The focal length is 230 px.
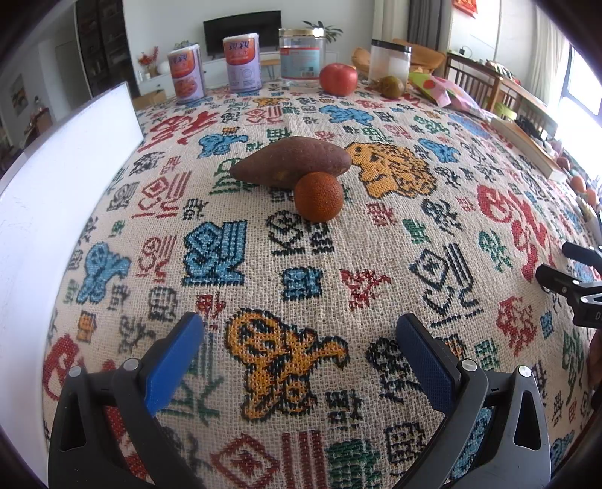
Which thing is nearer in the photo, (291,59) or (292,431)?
(292,431)

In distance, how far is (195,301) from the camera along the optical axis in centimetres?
12.0

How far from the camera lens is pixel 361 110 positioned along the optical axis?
290 mm

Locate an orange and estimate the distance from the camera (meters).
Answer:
[319, 196], 0.134 meters

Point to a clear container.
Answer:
[389,62]

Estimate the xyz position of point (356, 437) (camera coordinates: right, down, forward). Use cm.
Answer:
(2.6, 8.5, 7.7)

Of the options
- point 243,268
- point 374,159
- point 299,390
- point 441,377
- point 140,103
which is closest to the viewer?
point 441,377

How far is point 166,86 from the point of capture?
1.92m

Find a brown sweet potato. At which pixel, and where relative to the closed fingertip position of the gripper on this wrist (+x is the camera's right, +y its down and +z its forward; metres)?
(291,162), offset (-0.004, -0.093, 0.017)

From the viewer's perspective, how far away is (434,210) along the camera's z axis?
162 mm

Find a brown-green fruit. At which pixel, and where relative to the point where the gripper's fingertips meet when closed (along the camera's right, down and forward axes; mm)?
[391, 87], offset (170, -328, 190)

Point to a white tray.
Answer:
[45, 211]

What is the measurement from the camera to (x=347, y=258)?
0.14m

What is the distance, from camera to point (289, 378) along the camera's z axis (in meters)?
0.10

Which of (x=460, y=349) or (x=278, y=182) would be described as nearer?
(x=460, y=349)

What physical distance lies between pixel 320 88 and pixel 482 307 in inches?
17.06

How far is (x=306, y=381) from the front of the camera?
0.312 feet

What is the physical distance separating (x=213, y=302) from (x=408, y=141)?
261mm

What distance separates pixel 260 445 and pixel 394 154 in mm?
258

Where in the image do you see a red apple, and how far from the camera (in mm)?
(338, 78), 299 mm

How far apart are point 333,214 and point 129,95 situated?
1.061 ft

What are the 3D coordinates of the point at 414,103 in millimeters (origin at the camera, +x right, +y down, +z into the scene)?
(226, -281, 343)

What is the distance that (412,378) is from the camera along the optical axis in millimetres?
92
